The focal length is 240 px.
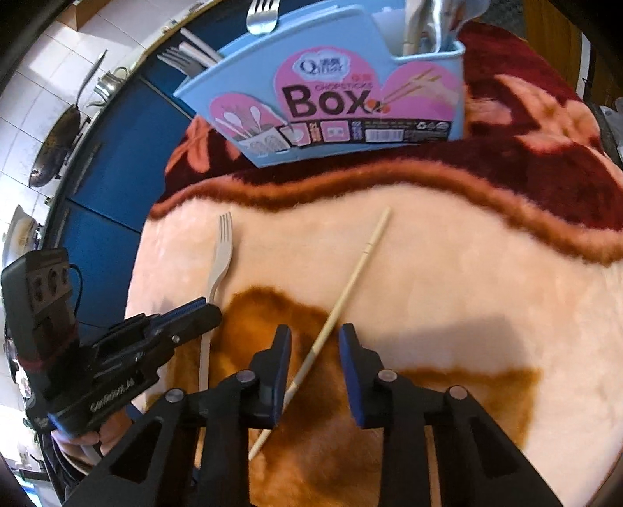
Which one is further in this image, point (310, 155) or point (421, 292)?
point (310, 155)

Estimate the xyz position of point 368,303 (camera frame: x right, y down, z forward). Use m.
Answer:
(0.030, 0.017, 0.126)

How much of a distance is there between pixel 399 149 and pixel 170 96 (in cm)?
68.4

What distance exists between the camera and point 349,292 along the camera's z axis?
132mm

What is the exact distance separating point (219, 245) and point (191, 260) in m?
0.04

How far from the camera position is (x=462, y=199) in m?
0.12

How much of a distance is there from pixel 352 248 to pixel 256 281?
71 mm

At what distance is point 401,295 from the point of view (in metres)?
0.12

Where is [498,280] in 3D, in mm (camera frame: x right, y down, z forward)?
(97, 5, 97)

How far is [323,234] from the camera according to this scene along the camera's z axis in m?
0.15

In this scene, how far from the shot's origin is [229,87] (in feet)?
0.36

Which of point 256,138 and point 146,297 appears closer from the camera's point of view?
point 256,138

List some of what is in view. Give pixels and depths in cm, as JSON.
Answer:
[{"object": "wooden chopstick", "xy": [343, 296], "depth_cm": 13.2}, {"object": "fork", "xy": [219, 265], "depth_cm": 17.6}, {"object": "box", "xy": [331, 98], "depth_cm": 11.6}]

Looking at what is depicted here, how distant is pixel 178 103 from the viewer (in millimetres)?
481

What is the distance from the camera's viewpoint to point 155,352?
0.368 feet

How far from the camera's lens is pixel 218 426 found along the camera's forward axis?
0.179 feet

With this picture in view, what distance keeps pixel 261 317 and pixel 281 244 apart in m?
0.05
